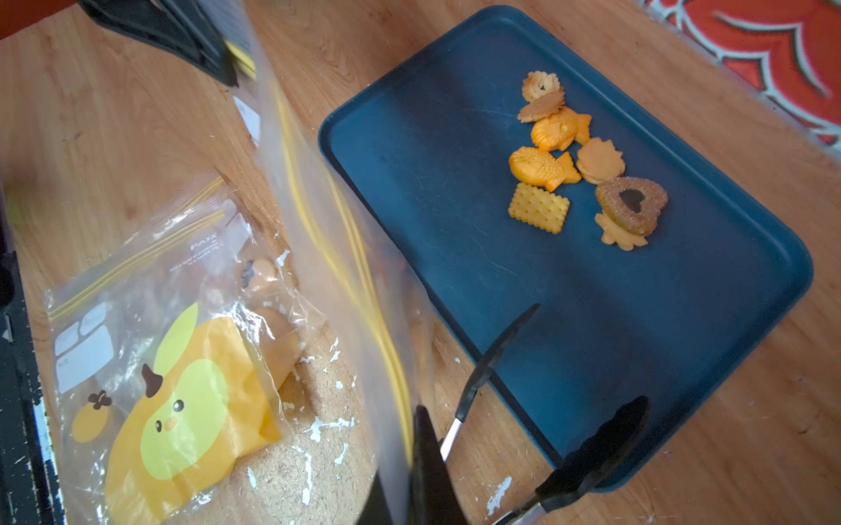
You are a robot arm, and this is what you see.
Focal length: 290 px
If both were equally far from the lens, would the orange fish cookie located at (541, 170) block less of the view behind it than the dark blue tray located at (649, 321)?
yes
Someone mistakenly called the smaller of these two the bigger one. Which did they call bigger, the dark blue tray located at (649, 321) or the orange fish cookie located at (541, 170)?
the orange fish cookie
